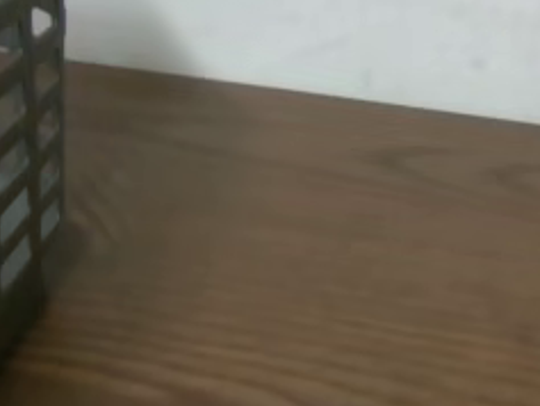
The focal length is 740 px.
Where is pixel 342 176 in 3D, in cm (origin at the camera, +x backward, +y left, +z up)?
(-51.2, -5.1, 1.8)

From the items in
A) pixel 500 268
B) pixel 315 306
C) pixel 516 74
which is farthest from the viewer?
pixel 516 74

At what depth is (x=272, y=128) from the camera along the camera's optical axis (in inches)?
22.56

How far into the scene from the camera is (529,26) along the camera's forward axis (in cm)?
56.1

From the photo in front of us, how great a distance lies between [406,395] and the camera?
0.333m

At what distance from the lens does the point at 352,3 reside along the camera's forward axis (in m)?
0.590

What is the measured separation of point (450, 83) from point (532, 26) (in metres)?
0.081

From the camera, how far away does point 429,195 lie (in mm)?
493

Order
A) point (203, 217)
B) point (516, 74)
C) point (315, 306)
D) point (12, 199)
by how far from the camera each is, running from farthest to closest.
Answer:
point (516, 74)
point (203, 217)
point (315, 306)
point (12, 199)

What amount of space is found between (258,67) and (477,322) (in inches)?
13.15

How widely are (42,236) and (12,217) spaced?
3.8cm

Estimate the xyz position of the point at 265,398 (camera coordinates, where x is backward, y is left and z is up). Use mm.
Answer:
(-334, 1, -86)

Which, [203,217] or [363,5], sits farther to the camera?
[363,5]

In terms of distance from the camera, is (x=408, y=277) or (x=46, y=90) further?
(x=408, y=277)

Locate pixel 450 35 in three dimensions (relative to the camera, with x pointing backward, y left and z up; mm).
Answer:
(-582, -144, 135)

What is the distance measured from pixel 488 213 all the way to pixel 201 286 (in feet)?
0.637

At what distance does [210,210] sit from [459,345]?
0.593 feet

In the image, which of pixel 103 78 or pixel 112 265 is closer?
pixel 112 265

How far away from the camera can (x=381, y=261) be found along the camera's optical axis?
1.396ft

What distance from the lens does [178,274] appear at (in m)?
0.414

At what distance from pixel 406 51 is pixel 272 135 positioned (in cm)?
13.6

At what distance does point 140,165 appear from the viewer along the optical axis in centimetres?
51.7

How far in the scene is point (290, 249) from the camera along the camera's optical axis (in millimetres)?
434
